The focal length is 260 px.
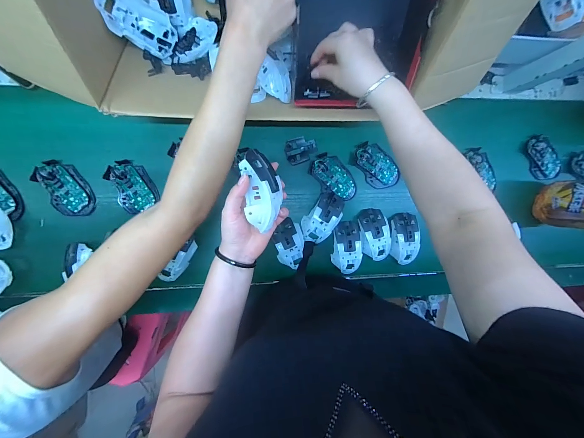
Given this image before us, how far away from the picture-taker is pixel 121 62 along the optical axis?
45.9 cm

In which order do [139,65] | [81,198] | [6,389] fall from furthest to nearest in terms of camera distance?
[81,198] > [139,65] > [6,389]

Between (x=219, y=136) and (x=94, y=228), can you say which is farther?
(x=94, y=228)

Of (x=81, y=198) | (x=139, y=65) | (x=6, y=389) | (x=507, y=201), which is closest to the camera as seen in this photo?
(x=6, y=389)

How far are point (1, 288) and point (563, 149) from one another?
1258 millimetres

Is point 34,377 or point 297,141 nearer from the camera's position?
point 34,377

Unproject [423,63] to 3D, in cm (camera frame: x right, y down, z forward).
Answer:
(20.1, -23.7, 40.2)

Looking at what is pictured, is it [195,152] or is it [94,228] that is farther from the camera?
[94,228]

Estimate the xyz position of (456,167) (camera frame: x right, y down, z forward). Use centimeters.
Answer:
(20.6, -6.5, 33.0)

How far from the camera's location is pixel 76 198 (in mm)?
515

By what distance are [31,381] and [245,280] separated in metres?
0.266

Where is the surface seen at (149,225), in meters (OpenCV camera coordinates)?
(-0.175, 0.008, 0.323)

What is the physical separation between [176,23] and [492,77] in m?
0.678

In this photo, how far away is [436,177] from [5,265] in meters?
0.753

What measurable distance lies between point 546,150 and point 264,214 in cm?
71.0

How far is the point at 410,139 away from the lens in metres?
0.343

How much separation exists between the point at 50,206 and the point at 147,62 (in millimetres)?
338

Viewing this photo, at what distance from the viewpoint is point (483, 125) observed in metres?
0.682

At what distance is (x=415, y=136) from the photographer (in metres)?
0.339

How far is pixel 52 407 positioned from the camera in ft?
1.204

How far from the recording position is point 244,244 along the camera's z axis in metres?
0.359

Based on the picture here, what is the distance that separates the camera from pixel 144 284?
35.5cm

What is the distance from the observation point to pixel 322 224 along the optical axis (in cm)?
54.9
